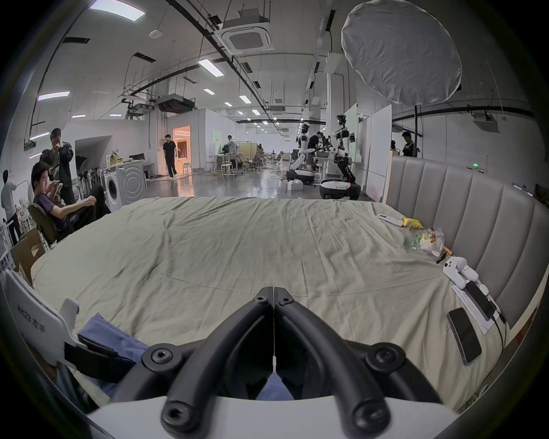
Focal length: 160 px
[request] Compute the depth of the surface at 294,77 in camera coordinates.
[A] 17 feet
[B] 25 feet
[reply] A
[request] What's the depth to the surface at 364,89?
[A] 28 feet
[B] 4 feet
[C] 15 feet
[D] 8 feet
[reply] C
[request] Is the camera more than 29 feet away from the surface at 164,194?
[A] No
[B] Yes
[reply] A
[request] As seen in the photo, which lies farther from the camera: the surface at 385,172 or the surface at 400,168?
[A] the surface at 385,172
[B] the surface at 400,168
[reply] A
